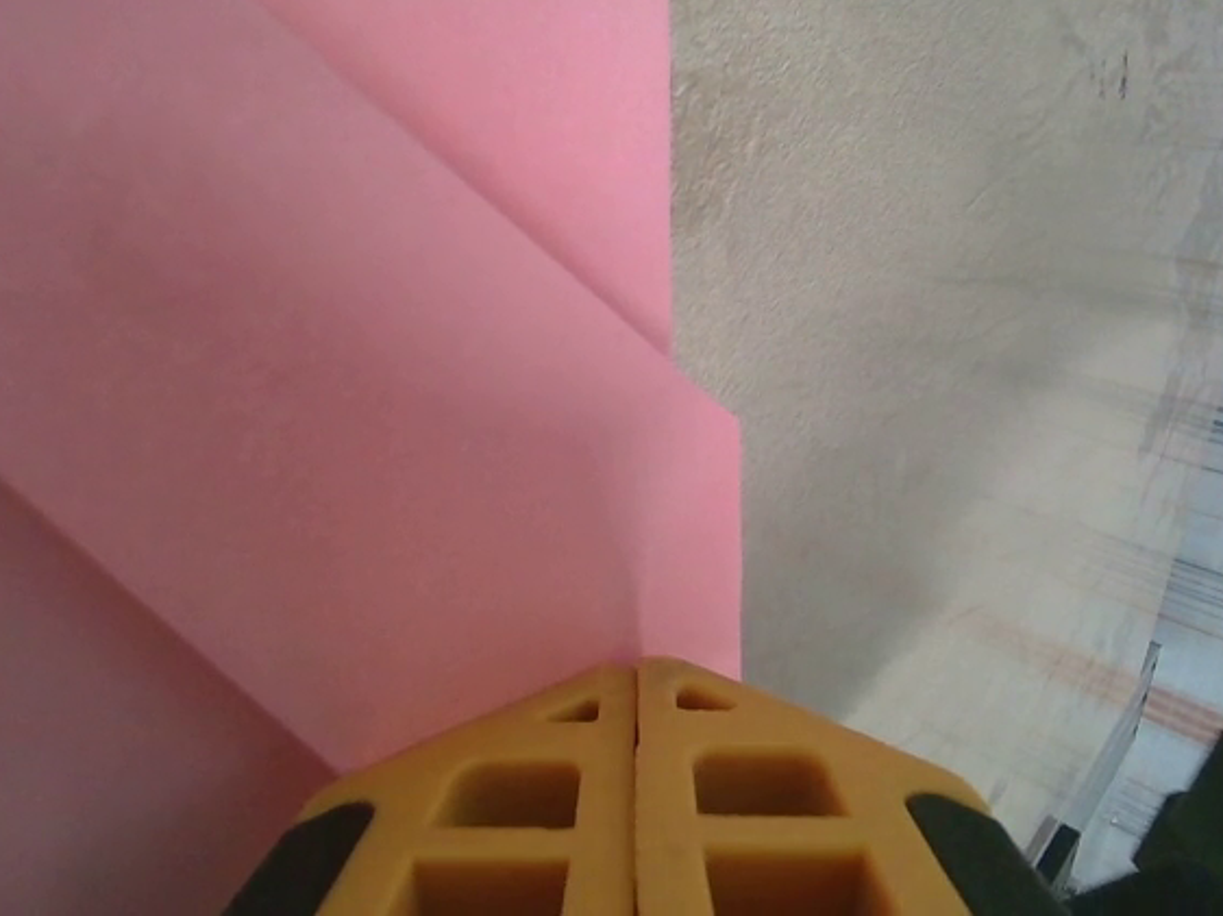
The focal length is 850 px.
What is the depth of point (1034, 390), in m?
0.219
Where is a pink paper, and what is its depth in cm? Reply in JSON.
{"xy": [281, 373], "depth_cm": 5.9}
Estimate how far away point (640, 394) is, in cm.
8.9
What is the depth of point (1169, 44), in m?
0.230
